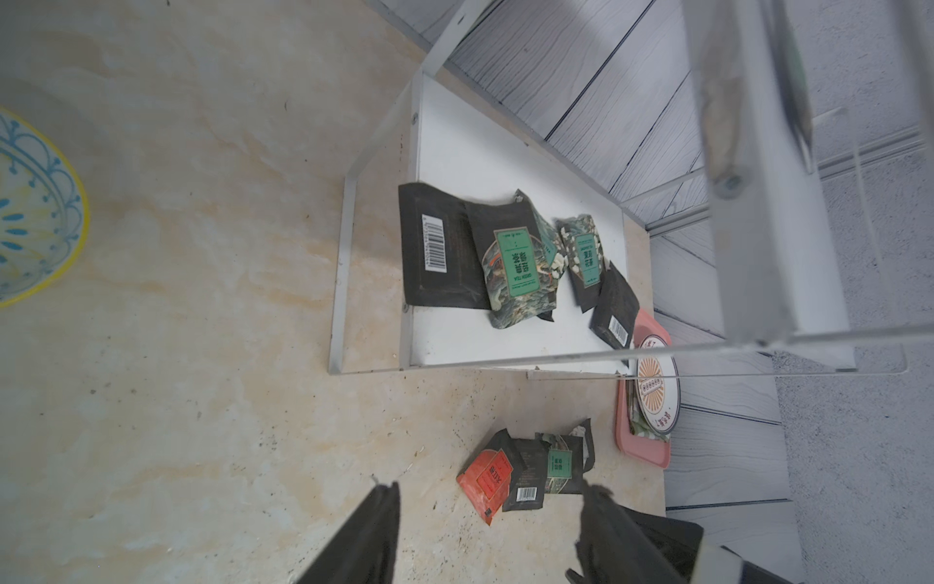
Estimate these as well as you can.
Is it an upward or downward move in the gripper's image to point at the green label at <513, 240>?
Aiming the end effector at the green label at <513, 240> requires, in the camera image, a move up.
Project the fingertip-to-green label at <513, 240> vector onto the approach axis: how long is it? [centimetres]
The approach-axis offset between the TCP and the green label at <513, 240> is 18.9 cm.
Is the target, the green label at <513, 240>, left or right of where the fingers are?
Aligning the TCP with the green label at <513, 240> requires a shift to the right.
